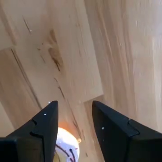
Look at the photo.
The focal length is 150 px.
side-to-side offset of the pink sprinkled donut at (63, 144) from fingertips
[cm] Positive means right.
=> -1.1
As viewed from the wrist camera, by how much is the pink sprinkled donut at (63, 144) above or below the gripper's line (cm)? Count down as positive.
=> 8.4
